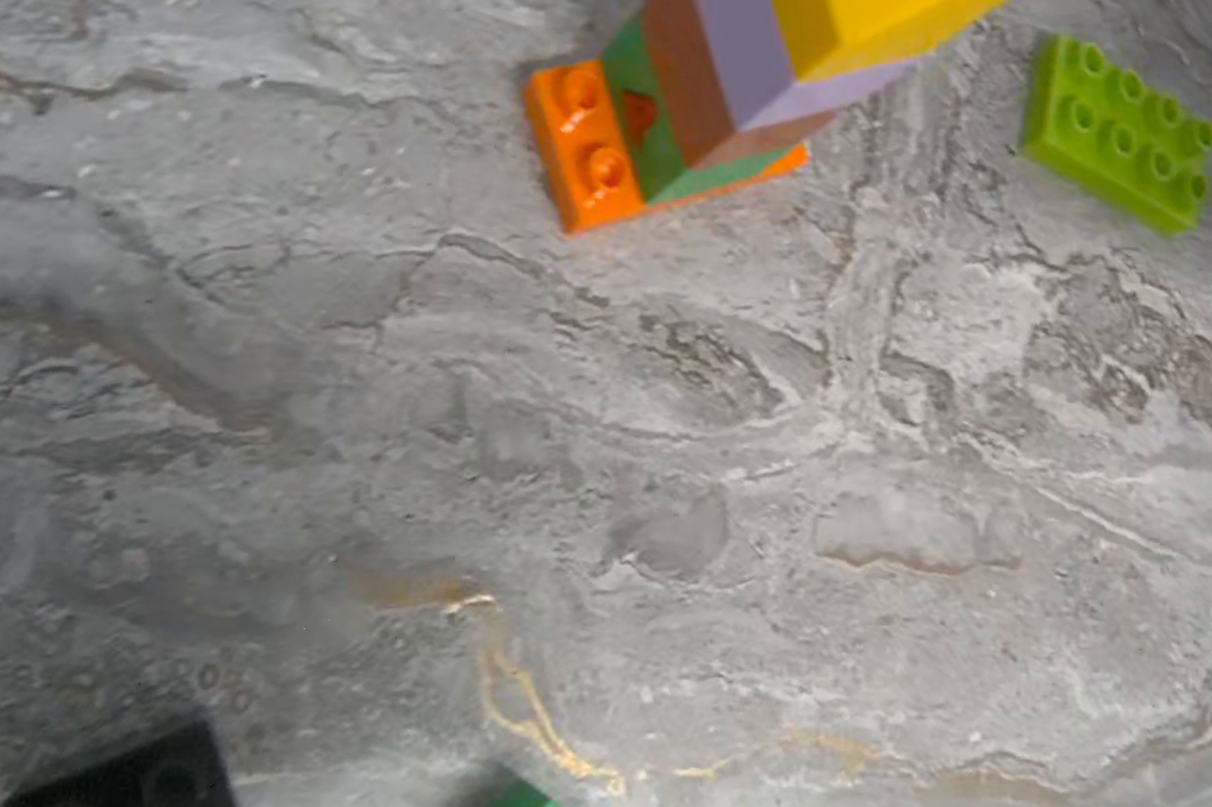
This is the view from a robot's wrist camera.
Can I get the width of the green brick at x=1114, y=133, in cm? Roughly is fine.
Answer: approximately 3 cm
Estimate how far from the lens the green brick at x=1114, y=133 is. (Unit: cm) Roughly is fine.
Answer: approximately 26 cm
